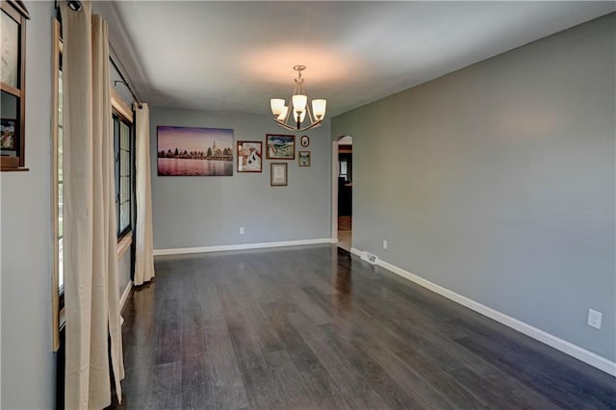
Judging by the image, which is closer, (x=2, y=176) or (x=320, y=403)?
(x=2, y=176)

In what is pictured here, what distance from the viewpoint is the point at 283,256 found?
580cm

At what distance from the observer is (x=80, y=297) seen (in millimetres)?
1744

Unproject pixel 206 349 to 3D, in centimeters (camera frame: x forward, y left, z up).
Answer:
(273, 80, -115)

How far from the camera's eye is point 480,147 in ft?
11.5

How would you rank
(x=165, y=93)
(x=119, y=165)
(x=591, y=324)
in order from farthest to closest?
1. (x=165, y=93)
2. (x=119, y=165)
3. (x=591, y=324)

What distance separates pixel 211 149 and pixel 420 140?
358cm

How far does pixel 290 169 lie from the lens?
667 centimetres

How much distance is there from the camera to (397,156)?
4.84 m

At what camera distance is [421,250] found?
14.4 ft

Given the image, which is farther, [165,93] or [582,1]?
[165,93]

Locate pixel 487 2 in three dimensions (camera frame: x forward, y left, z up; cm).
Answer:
(223, -116, 131)

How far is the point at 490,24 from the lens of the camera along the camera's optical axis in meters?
2.56

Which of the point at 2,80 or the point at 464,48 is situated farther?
the point at 464,48

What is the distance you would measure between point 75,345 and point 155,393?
70 cm

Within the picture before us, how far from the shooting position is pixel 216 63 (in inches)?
135

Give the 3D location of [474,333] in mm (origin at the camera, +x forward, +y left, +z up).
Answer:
(3053, -1476, -1136)

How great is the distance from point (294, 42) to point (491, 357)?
2964mm

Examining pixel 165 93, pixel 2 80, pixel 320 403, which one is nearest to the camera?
pixel 2 80

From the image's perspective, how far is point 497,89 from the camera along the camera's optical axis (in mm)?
3305

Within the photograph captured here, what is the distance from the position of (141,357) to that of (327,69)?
3137 mm

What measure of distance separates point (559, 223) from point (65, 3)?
3612mm

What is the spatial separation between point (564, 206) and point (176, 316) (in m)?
3.56
